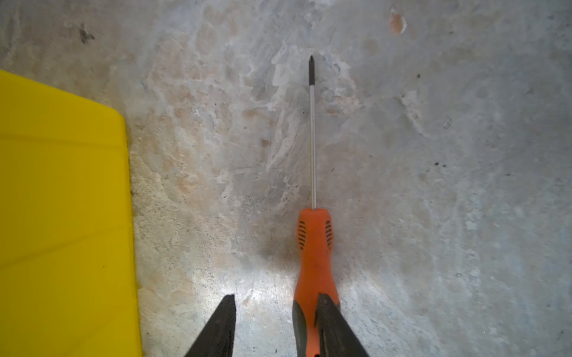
the surface at (46, 41) depth estimate = 13.2 centimeters
camera-to-surface at (380, 303) distance = 11.9 centimeters
the surface at (486, 220) distance from the surface at (508, 34) = 8.7 centimeters
estimated depth of the surface at (486, 220) = 10.6 centimeters
the surface at (53, 194) z-depth = 9.0 centimeters
the surface at (508, 34) observed depth = 9.8 centimeters
